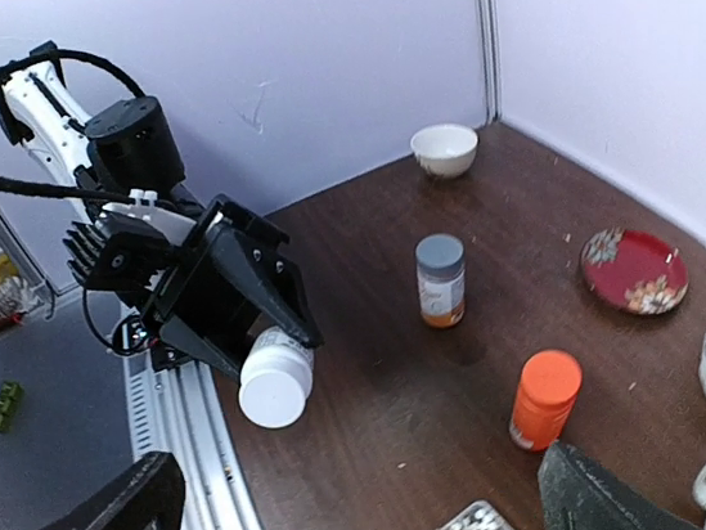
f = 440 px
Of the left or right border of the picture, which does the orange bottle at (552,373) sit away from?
left
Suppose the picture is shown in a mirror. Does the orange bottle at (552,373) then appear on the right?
no
